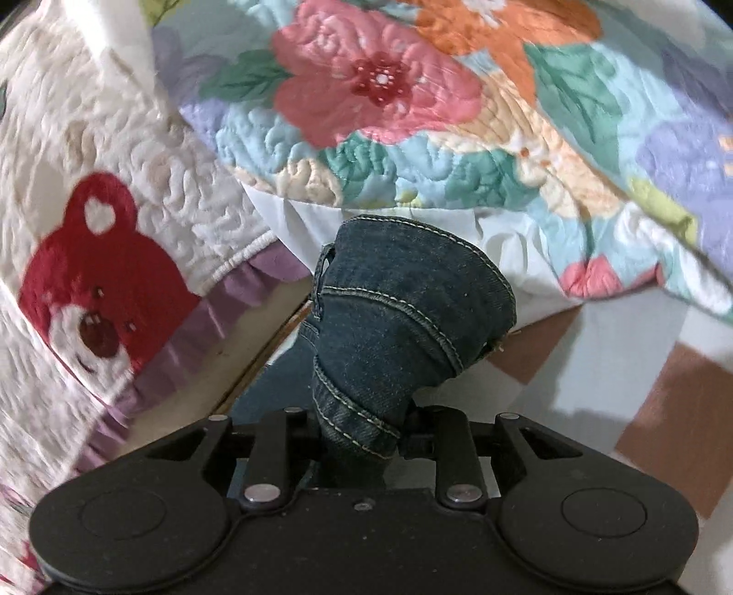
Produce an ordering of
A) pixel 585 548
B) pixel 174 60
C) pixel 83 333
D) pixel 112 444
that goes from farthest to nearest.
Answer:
pixel 112 444
pixel 83 333
pixel 174 60
pixel 585 548

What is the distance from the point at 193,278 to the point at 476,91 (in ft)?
0.998

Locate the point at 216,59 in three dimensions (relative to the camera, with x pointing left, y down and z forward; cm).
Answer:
(10.6, -19.0, 17.6)

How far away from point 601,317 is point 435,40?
24.9 cm

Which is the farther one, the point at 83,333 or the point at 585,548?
the point at 83,333

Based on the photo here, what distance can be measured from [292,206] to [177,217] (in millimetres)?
122

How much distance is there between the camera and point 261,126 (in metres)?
0.202

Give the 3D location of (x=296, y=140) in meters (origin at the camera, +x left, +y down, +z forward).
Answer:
(0.045, -0.125, 0.211)

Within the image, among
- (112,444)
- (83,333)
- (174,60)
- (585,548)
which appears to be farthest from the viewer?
(112,444)

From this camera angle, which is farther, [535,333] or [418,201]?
[418,201]

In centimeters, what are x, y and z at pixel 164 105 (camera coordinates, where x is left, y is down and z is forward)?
(17.2, -18.6, 21.4)

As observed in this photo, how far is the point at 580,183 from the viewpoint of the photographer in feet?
0.631

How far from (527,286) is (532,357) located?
4.5 cm

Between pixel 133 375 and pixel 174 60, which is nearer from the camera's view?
pixel 174 60

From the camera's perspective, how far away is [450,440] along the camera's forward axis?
7.8cm

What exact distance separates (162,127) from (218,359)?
247 millimetres

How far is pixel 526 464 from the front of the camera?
0.209ft

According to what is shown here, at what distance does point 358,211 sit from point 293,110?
0.092 metres

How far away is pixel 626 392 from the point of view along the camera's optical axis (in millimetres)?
126

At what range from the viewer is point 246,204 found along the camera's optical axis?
0.933 ft

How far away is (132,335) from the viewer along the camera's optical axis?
0.267m

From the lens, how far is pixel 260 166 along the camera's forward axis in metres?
0.223

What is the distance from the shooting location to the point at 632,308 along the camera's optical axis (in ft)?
0.472
